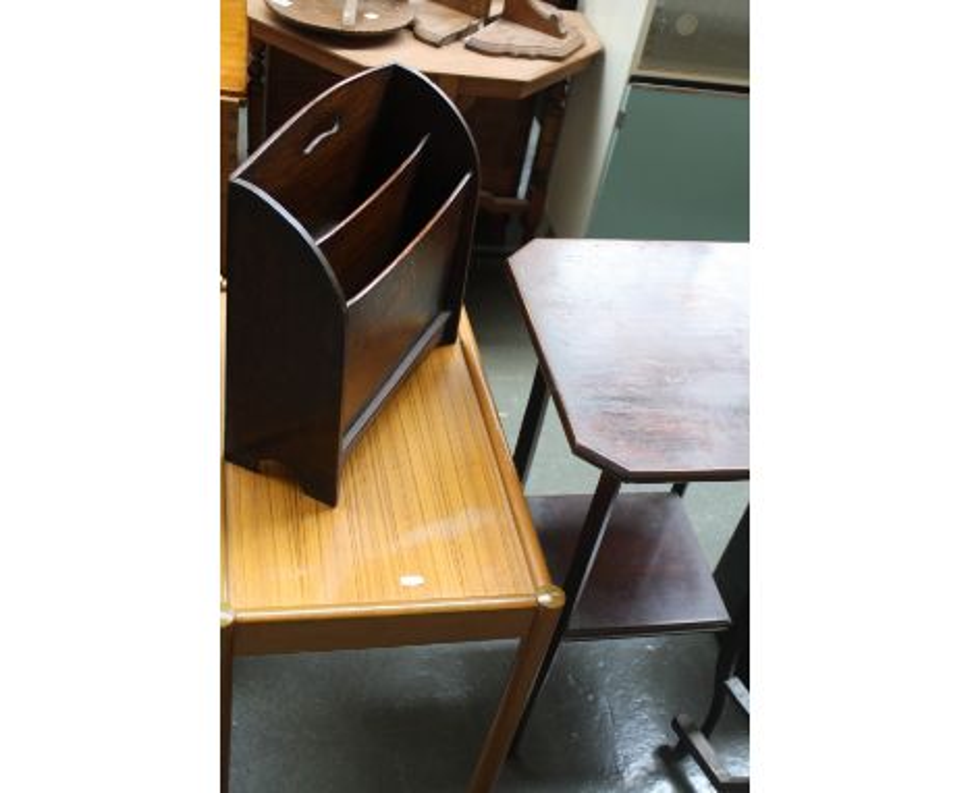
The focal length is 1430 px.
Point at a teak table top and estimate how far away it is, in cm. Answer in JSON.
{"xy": [393, 513], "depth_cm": 183.0}
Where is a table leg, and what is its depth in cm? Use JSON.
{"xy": [576, 580], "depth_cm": 195.8}
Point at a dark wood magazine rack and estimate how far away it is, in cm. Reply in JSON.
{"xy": [341, 268], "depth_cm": 176.4}
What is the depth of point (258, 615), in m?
1.70
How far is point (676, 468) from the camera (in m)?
1.74
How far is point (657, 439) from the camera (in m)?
1.77
